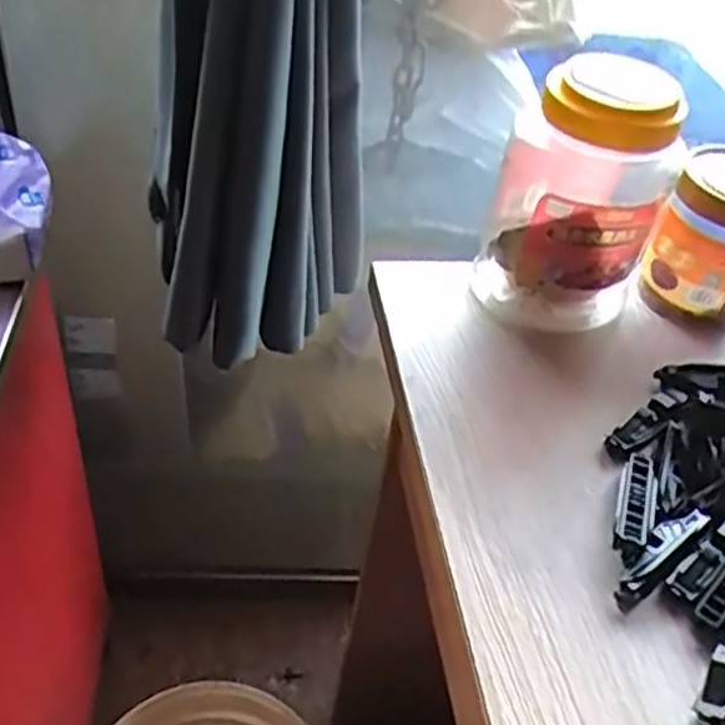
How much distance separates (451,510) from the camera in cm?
44.8

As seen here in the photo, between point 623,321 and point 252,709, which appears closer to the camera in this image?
point 623,321

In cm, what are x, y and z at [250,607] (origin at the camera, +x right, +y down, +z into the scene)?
(-16.4, 35.8, 118.4)

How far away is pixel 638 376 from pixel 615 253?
0.276 ft

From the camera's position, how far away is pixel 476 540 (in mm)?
439

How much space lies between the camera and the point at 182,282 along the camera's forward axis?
0.621 m

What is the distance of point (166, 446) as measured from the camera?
1.308 metres

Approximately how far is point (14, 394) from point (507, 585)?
39.7 centimetres

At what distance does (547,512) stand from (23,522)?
488mm

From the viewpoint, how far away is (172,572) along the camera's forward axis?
1.152 meters

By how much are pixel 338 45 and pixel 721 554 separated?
43.3 cm

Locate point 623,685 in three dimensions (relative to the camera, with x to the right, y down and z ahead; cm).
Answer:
(12.6, 15.6, 39.1)

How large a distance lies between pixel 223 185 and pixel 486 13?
58.6 centimetres

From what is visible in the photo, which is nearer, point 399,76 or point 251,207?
point 251,207

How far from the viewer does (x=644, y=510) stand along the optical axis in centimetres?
44.6

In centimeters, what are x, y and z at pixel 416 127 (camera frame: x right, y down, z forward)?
(7.0, -30.6, 106.9)

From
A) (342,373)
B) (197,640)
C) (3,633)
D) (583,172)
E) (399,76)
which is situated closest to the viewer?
(583,172)

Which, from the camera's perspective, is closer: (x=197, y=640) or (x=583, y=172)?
(x=583, y=172)

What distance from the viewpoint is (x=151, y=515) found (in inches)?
53.41

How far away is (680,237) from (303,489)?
967 millimetres

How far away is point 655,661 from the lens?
401 mm

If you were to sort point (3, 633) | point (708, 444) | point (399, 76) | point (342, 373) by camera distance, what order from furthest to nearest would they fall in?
point (342, 373) > point (399, 76) > point (3, 633) > point (708, 444)

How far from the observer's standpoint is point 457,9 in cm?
97.5
